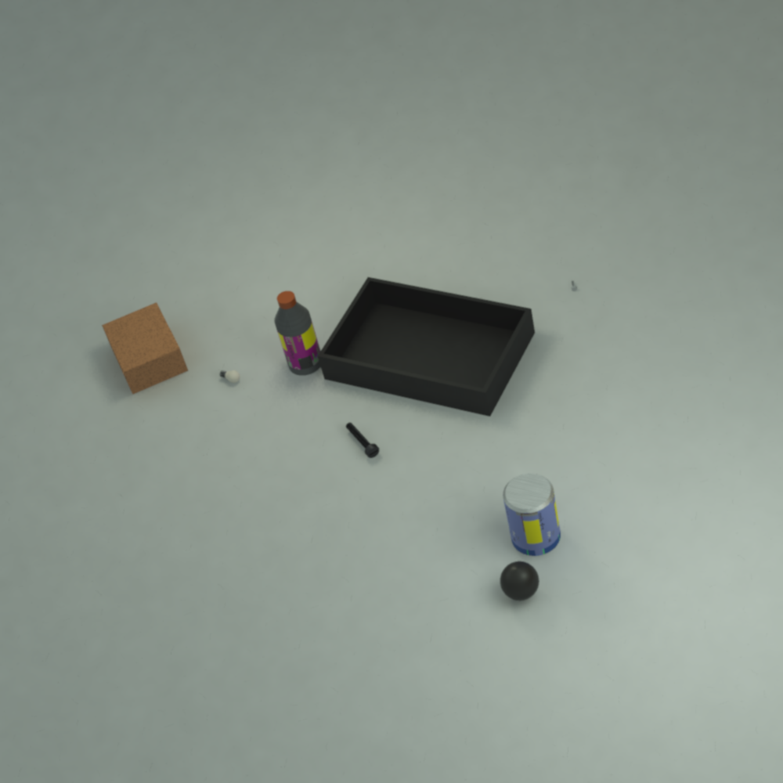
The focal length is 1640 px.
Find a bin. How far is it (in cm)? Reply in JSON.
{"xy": [427, 345], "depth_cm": 276.3}
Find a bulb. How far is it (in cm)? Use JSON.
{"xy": [230, 375], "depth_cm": 277.4}
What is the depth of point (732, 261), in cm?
277.8
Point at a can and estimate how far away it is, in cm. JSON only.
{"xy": [532, 514], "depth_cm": 235.2}
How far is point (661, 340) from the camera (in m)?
2.683
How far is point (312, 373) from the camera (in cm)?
277.0
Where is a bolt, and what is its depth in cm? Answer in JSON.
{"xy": [369, 447], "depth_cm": 260.3}
